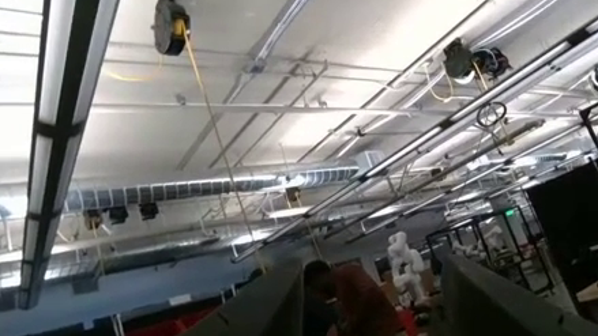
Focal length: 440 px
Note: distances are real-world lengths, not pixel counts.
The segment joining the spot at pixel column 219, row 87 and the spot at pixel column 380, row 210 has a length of 2.70 meters.
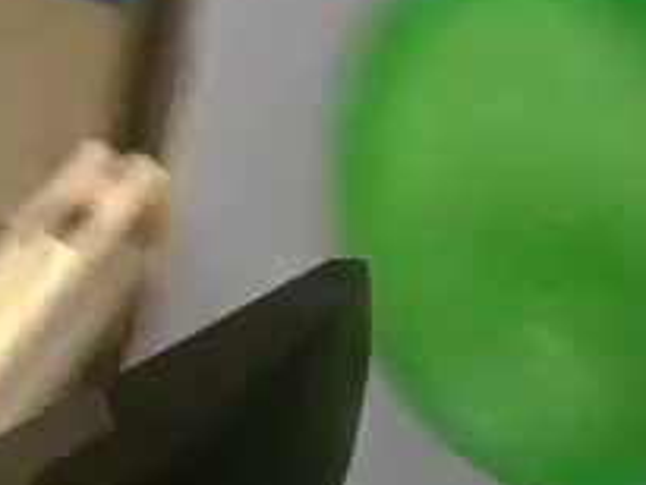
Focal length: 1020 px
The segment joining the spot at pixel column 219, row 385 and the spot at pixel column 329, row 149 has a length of 0.14 meters.
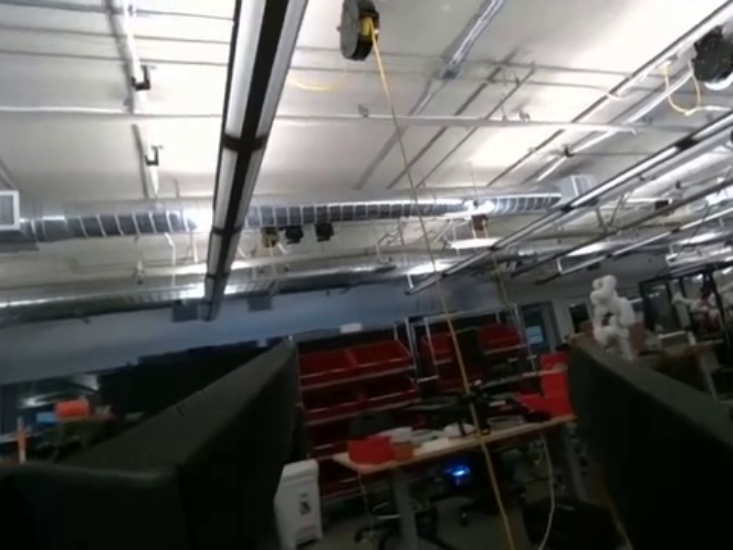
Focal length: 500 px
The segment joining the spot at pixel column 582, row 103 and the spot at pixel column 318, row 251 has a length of 2.45 meters.
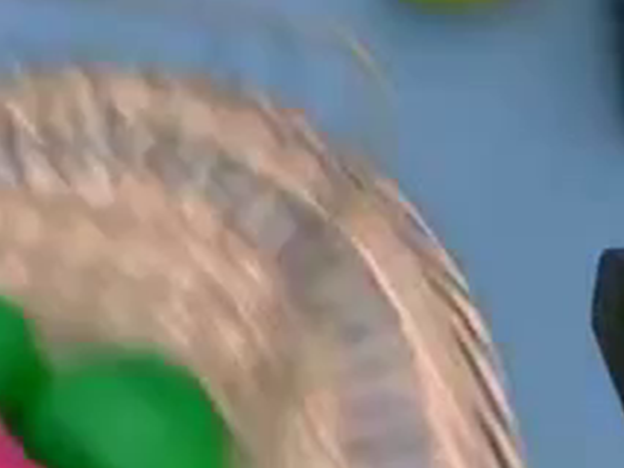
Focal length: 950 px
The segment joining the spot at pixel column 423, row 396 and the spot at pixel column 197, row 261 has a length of 0.11 meters.
